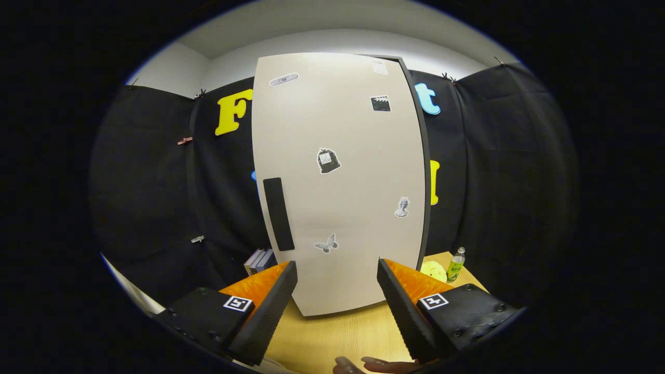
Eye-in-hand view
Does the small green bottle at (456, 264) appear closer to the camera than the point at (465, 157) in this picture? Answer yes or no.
yes
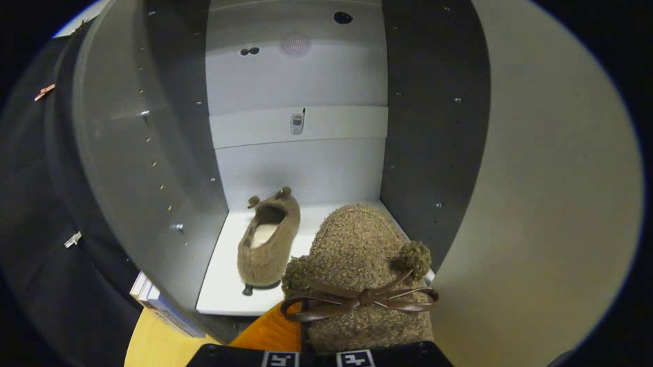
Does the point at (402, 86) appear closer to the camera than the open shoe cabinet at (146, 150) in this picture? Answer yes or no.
no
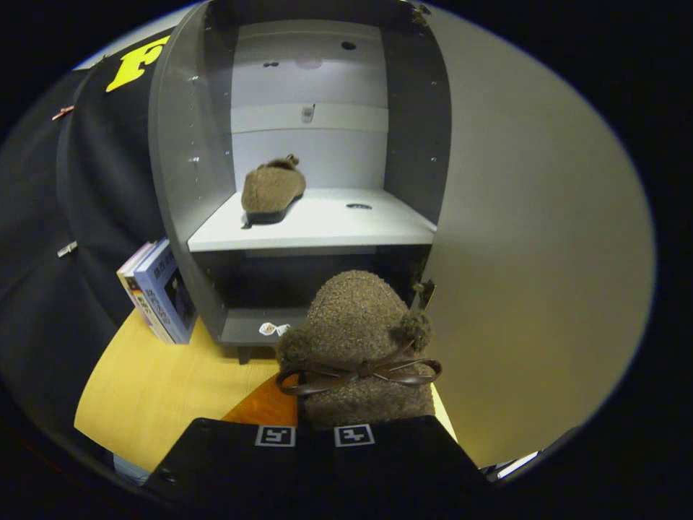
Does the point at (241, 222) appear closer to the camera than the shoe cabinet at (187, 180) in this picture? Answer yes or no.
no
